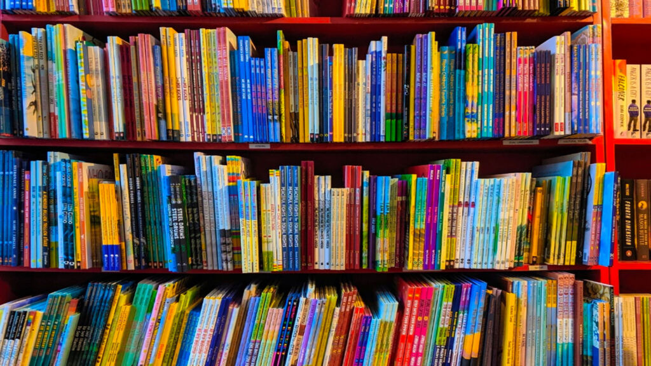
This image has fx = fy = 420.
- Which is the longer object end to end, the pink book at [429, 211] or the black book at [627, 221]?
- The pink book.
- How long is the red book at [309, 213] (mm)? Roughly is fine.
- 229 millimeters.
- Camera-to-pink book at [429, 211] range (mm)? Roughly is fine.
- 888 millimeters.
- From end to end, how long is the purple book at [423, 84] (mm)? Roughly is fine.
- 217 millimeters.
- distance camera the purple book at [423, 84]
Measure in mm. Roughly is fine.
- 884 millimeters.
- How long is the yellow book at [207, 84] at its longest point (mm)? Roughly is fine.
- 238 millimeters.
